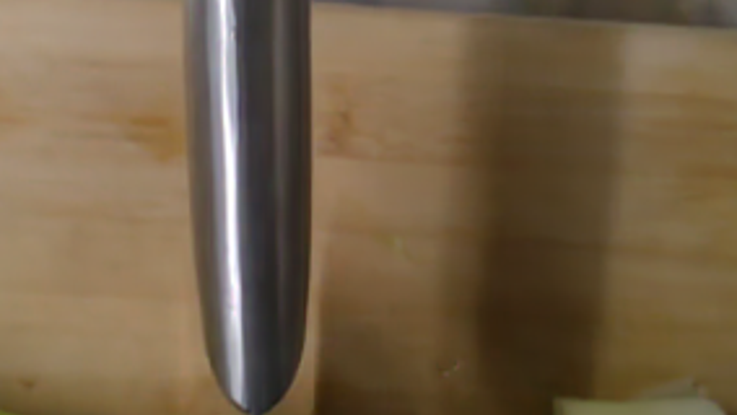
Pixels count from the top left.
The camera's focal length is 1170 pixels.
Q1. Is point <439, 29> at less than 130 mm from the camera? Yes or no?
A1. No.

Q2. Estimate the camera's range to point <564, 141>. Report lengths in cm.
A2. 30.5 cm.

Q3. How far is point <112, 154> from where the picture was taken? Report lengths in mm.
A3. 293 mm.

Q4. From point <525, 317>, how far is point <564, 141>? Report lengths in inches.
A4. 1.8 in.

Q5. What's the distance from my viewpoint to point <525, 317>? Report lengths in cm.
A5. 30.6 cm.

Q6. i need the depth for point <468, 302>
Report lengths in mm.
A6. 304 mm.

